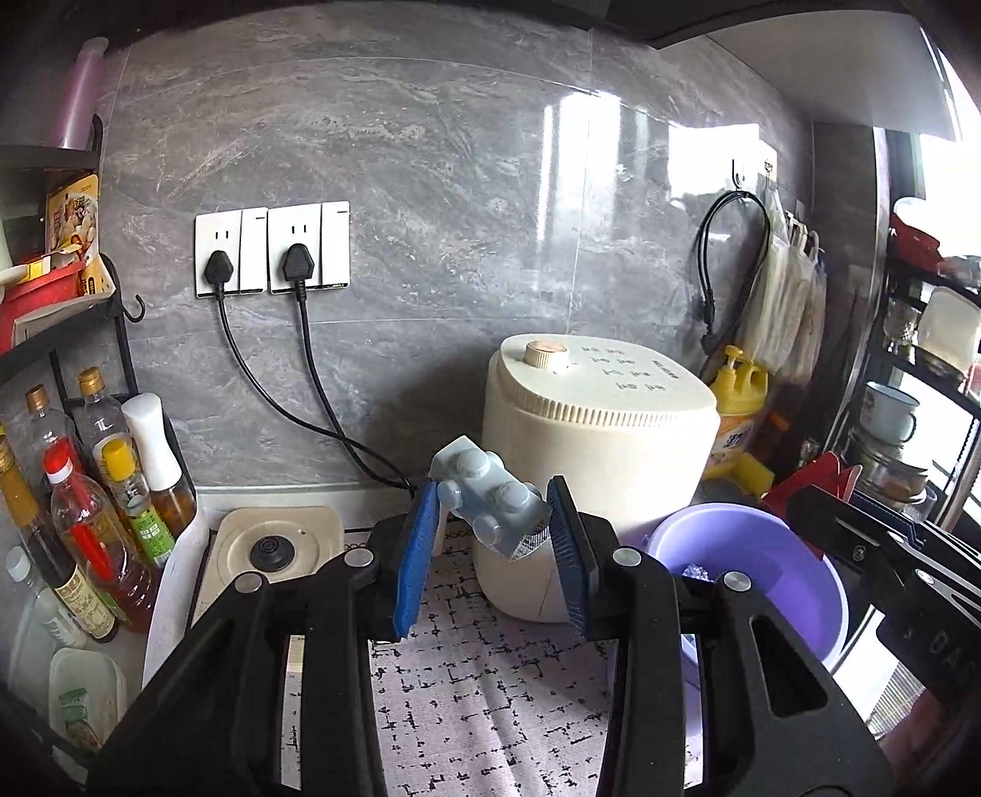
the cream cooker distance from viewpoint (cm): 25.0
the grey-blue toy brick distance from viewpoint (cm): 11.3
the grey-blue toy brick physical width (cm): 2.1
